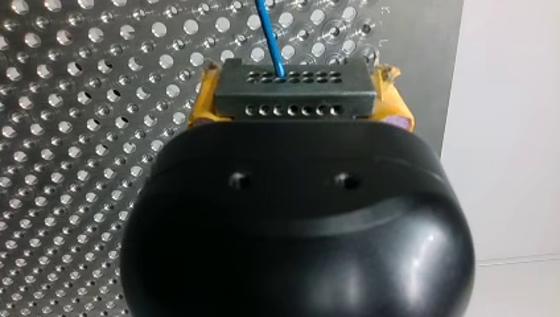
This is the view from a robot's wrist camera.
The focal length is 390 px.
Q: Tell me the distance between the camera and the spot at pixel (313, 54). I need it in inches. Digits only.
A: 10.2
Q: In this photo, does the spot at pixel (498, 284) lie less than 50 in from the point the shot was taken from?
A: yes
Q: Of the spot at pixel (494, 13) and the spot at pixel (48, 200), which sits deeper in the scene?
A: spot at pixel (494, 13)
